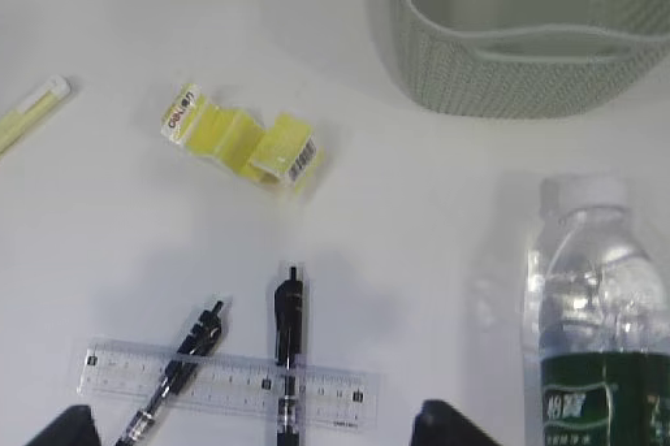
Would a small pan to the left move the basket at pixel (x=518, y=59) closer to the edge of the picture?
yes
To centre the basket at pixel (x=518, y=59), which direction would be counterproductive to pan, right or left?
left
